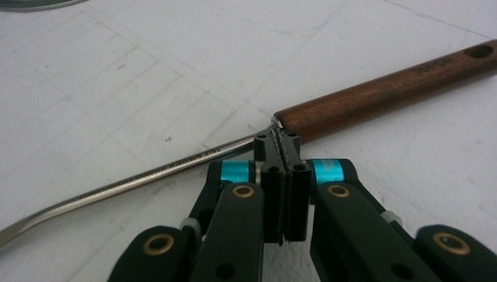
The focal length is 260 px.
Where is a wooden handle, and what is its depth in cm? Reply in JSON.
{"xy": [326, 114], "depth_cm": 10.3}
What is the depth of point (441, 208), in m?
0.101
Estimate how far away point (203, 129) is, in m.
0.122
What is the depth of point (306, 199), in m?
0.075
